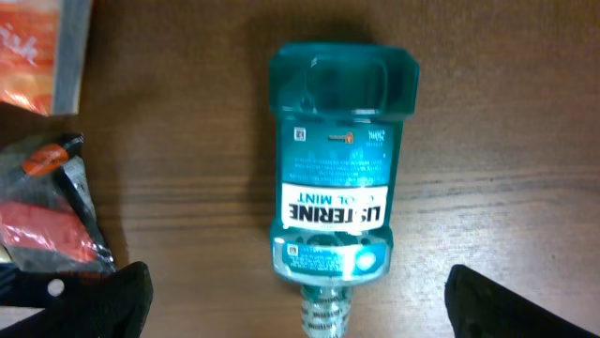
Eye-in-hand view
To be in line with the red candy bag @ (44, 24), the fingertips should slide 12.4 centimetres left.
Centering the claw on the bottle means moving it 2.1 centimetres right and 4.2 centimetres up.
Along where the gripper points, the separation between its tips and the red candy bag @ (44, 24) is 9.0 centimetres.
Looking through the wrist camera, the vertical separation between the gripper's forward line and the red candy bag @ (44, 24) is 7.4 centimetres up.
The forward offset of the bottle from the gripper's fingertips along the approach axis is 7.7 centimetres.
